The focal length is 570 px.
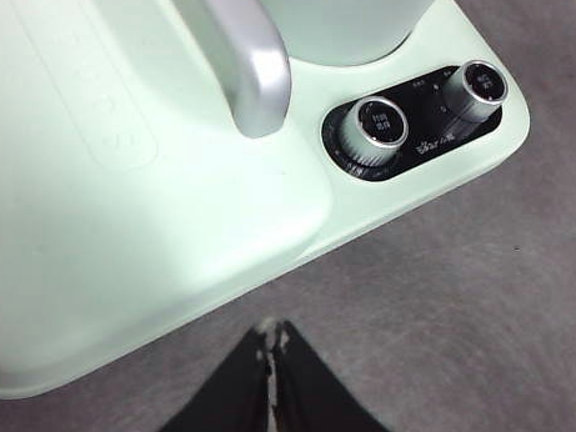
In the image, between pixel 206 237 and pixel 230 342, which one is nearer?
pixel 206 237

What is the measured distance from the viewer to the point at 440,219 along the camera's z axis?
0.382 meters

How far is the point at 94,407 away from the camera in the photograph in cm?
27.3

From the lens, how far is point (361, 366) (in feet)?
1.059

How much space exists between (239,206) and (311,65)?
0.121m

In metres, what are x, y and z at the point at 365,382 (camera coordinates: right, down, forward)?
(0.043, 0.093, 0.320)

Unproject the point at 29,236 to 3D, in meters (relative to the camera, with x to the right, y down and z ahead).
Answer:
(-0.097, 0.008, 0.212)

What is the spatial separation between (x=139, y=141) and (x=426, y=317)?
0.205m

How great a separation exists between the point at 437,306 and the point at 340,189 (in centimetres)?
11.0

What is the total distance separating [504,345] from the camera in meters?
0.358

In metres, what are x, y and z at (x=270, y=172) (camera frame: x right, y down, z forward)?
(-0.008, -0.020, 0.256)

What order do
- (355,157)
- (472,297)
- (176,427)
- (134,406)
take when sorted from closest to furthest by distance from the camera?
(176,427) < (134,406) < (355,157) < (472,297)

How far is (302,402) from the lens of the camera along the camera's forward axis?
87 millimetres

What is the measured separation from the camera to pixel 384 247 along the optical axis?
359 mm

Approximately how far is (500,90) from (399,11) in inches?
3.24

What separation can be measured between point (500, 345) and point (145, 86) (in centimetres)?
26.0

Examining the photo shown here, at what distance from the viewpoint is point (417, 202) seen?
1.041 feet

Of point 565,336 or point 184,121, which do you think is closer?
point 184,121

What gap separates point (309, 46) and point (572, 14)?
34.0 cm

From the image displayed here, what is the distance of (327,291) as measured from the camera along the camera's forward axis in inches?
13.17

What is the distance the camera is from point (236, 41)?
0.757 ft

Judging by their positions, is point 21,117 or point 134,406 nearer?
point 21,117

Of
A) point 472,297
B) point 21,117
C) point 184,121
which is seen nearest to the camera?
point 21,117
